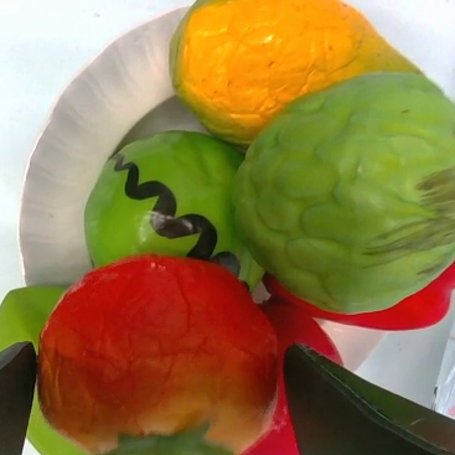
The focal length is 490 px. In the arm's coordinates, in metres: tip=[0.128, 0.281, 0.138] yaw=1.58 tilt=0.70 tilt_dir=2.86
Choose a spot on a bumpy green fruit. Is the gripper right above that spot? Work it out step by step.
Bumpy green fruit: pixel (357, 192)
Spot straight below the gripper: (159, 353)
Error right in the picture: about 0.045 m
Error up in the picture: about 0.049 m
Picture right, in the arm's axes = (cos(yaw), sin(yaw)) = (cos(1.58), sin(1.58)) = (-0.009, 1.000)
Picture up, in the arm's axes = (-sin(yaw), cos(yaw)) = (-1.000, -0.009)
Move = error right * picture right + error up * picture up = 0.045 * (-0.009, 1.000) + 0.049 * (-1.000, -0.009) = (-0.049, 0.045) m
New position = tip + move = (0.128, 0.281) + (-0.049, 0.045) = (0.079, 0.326) m
Distance to move = sqrt((-0.049)^2 + 0.045^2) = 0.067 m
Lined up (within 0.02 m)? 0.067 >= 0.02, so no
